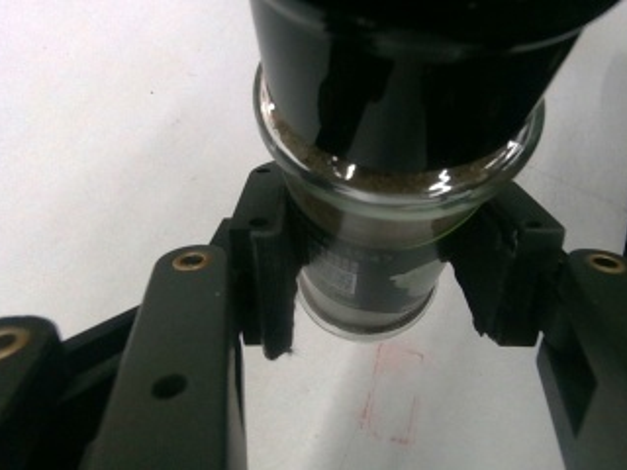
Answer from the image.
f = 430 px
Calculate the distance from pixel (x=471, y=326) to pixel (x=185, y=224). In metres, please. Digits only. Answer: 0.168
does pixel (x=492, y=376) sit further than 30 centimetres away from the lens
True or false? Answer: False
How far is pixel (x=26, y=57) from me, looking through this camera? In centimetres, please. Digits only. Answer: 29.5
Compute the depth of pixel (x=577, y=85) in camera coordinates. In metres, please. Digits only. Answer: 0.307
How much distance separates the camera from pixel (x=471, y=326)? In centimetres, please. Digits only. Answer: 22.4
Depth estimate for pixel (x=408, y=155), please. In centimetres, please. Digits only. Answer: 6.5
